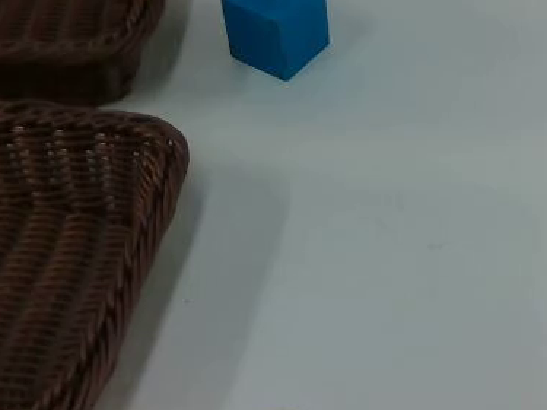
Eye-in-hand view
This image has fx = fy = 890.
Q1. At which pixel can you see a blue cube, and how far away, in centimetres? Not visible? Then just say NOT_FOUND.
A1. [274, 18], 55.7 cm

Q2. Please report the distance between the lens and the surface at [347, 43].
A2. About 61.0 cm

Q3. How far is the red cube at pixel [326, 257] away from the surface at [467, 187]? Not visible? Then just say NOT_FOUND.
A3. NOT_FOUND

